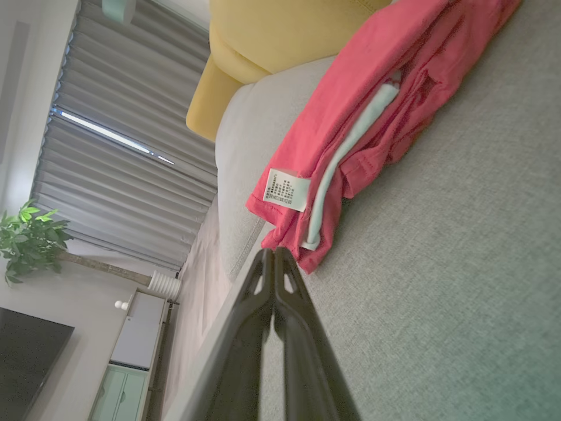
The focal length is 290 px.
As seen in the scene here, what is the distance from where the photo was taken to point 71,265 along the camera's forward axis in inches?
126.62

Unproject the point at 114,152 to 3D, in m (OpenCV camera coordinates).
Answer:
(-1.978, -0.695, 3.406)

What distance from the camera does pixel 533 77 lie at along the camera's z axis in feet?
0.480

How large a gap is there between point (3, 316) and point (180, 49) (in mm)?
3076

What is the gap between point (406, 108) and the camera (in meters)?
0.186

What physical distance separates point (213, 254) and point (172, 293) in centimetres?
117.5

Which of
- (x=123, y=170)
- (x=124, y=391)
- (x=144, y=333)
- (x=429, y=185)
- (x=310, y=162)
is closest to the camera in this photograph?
(x=429, y=185)

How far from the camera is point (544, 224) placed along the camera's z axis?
0.116m

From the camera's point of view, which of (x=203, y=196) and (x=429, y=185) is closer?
(x=429, y=185)

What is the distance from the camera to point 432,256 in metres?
0.152

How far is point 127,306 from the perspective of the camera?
288.5 cm

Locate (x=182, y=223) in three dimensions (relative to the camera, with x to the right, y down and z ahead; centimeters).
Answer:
(-133.1, 17.1, 386.2)

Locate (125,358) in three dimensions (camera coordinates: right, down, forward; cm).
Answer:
(-124.8, 118.5, 216.1)

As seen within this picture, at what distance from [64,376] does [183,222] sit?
2.156 m

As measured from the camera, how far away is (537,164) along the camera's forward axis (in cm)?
12.8

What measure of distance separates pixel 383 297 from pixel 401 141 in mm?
101

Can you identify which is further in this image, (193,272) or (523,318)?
(193,272)

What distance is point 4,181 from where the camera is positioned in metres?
3.204

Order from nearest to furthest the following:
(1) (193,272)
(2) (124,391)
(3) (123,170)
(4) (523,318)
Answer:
(4) (523,318) < (2) (124,391) < (1) (193,272) < (3) (123,170)

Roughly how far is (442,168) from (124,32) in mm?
3818

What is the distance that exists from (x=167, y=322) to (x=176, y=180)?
1.746 m

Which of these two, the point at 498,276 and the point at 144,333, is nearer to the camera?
the point at 498,276

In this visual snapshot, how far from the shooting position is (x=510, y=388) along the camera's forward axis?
0.101 meters
